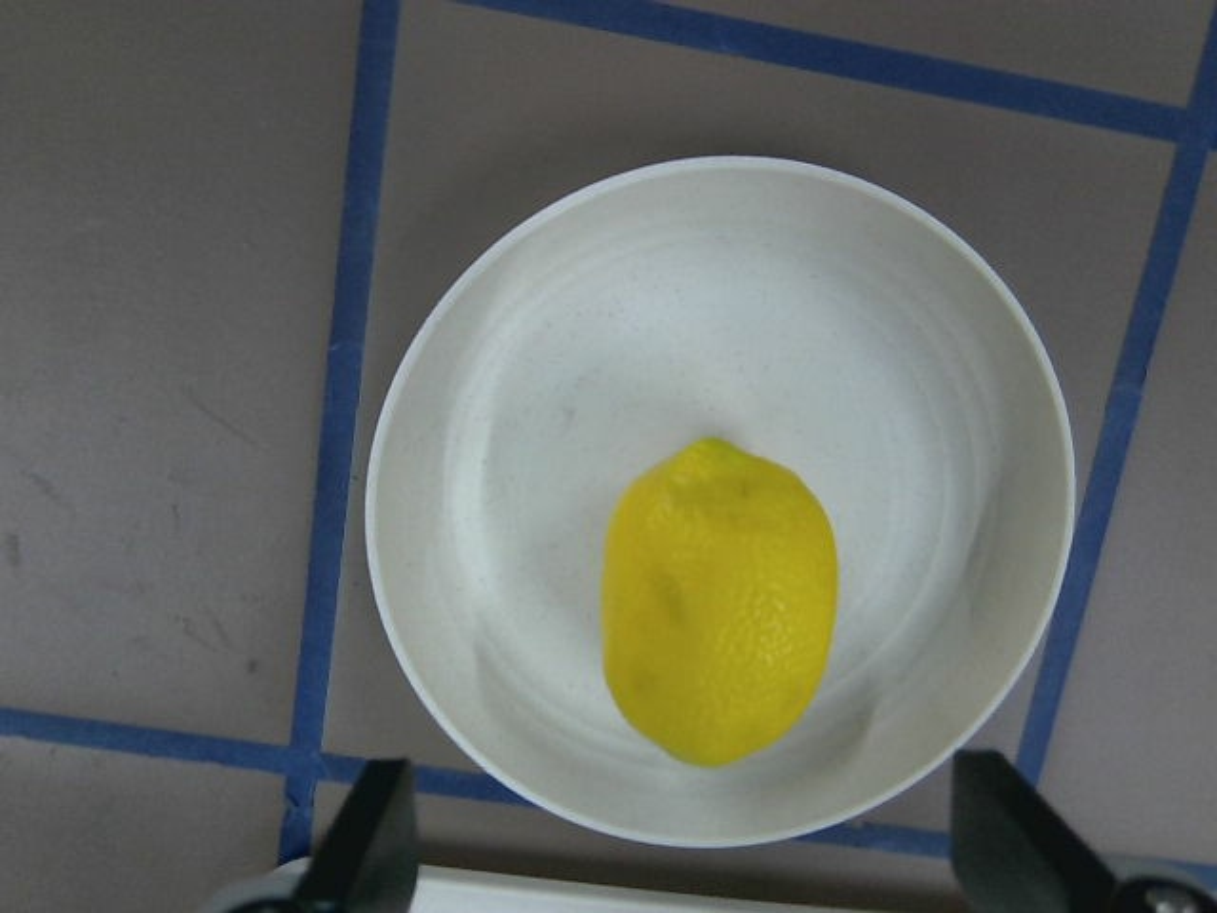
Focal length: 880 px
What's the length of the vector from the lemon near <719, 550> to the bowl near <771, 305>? Approx. 8.2 centimeters.
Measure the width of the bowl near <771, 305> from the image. Approx. 19.5 centimeters.
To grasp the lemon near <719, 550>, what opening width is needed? Approx. 5.8 centimeters.
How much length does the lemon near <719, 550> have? Approx. 8.3 centimeters.
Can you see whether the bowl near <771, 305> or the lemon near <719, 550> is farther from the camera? The bowl.
